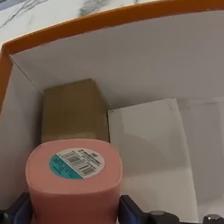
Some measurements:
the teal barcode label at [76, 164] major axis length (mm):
29
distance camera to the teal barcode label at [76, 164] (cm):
13.4
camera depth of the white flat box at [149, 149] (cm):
18.8
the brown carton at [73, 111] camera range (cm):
19.0
